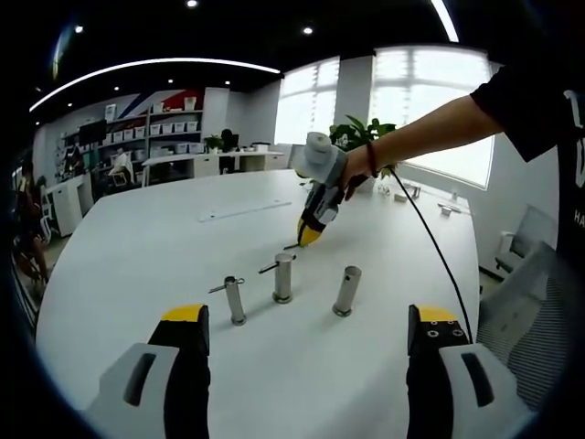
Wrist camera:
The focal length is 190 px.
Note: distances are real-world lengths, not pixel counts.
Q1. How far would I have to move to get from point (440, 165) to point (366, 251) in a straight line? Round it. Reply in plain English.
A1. 217 cm

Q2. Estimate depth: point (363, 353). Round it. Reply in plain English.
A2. I'd say 17 cm.

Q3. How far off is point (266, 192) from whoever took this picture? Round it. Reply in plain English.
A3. I'd estimate 71 cm.

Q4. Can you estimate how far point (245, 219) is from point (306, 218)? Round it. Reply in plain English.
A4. About 19 cm.

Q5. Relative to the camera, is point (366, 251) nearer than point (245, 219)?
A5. Yes.

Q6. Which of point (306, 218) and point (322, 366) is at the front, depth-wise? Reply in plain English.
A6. It's point (322, 366).

